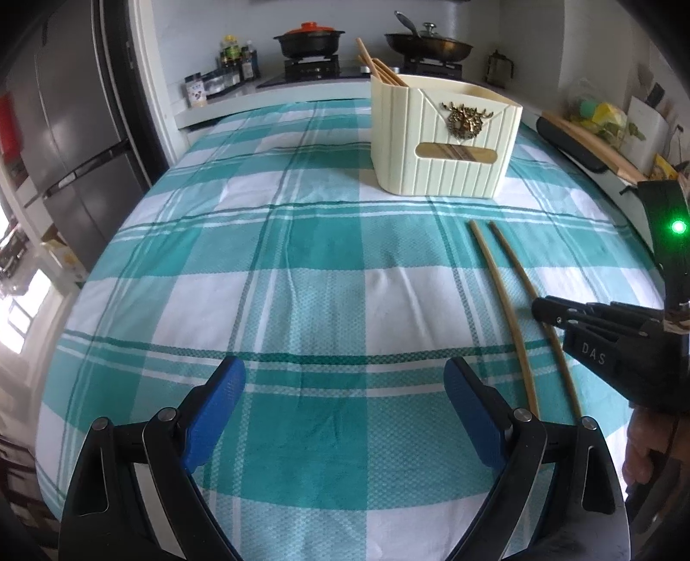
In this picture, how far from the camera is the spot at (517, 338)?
0.165 meters or so.
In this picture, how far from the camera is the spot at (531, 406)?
0.132 meters or so.
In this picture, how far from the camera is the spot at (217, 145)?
0.444 meters or so.
